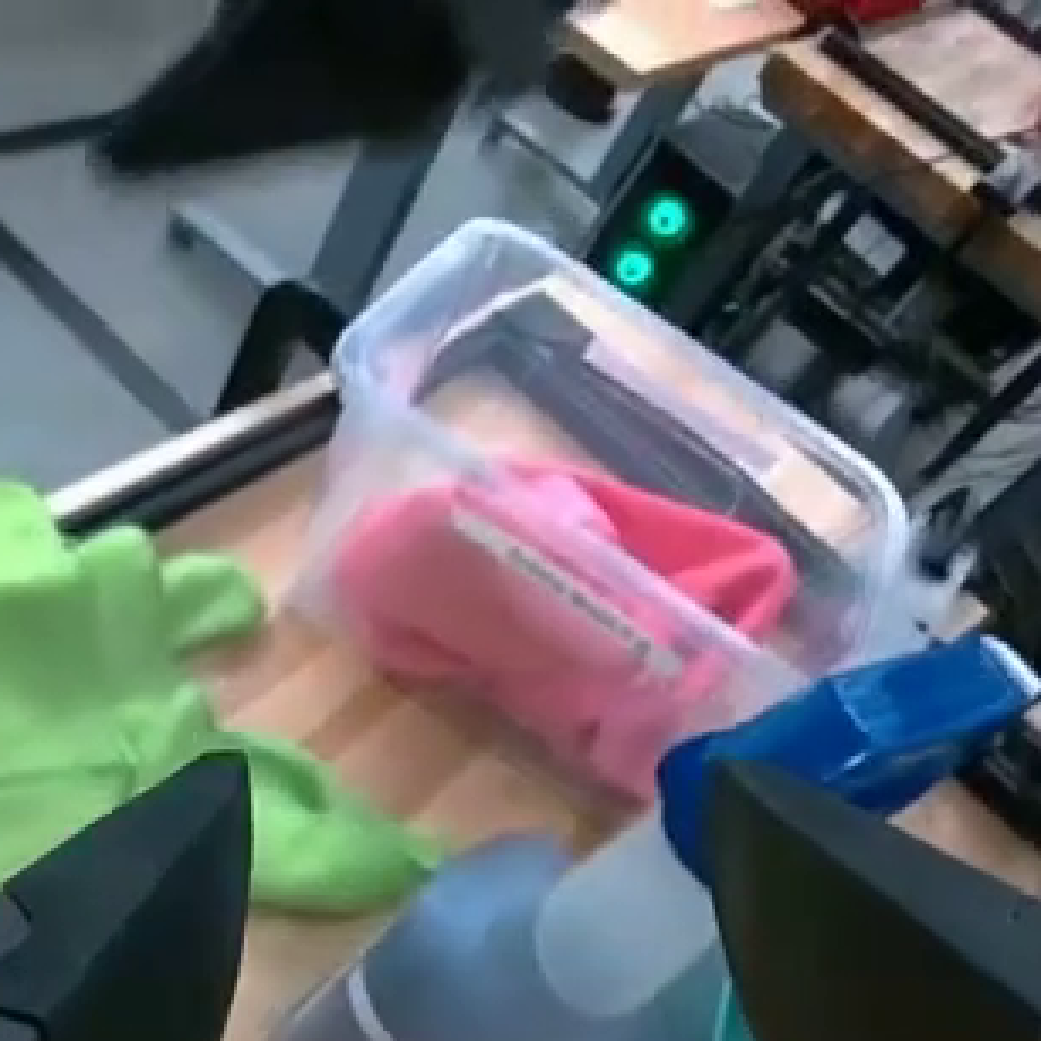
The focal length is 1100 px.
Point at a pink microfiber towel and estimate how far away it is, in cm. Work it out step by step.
Location: (486, 598)
Opposite edges: (377, 502), (727, 680)
Size in the image = sqrt((727 - 377)^2 + (680 - 502)^2) = 393 px
Real size ≈ 16.0 cm
Distance = focal length * real size / size in the image = 1100 * 16.0 / 393 = 44.8 cm
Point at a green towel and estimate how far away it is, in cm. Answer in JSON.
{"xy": [38, 706], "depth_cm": 41.8}
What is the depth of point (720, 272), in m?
2.15
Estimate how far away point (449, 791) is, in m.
0.51
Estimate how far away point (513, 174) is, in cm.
295.7
